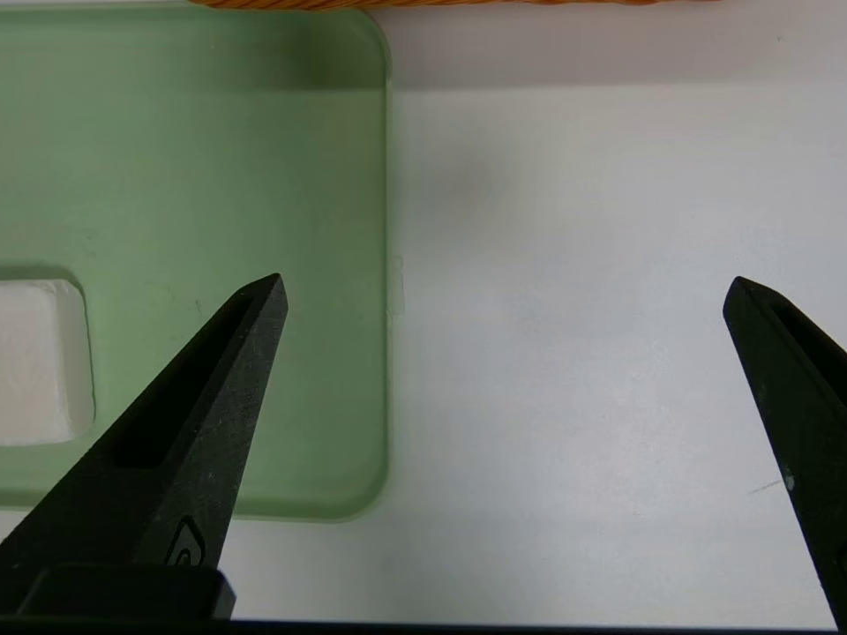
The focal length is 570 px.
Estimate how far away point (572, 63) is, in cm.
29.2
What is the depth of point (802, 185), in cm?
28.9
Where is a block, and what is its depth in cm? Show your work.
Position in the image: (18, 361)
Opposite edges: (13, 280), (29, 446)
Apparent size = √((29 − 13)² + (446 − 280)²) = 167 px
True size ≈ 8.6 cm
Distance = focal length × true size ÷ apparent size = 570 × 8.6 ÷ 167 = 29.4 cm
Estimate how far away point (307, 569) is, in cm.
32.0
